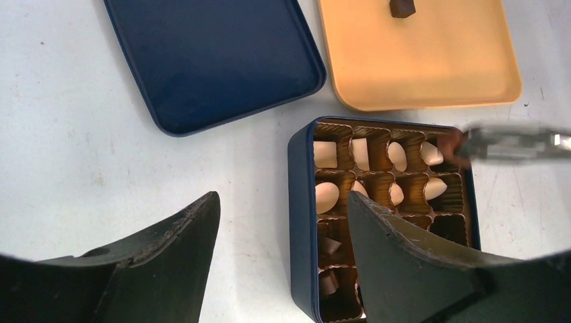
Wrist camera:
depth of the box near x=300, y=182: 267 millimetres
the chocolate near x=448, y=145 depth from viewpoint: 313 millimetres
end effector lateral offset to the chocolate near x=448, y=145: 178 millimetres right
the box near x=300, y=182 lateral displacement: 15 millimetres right
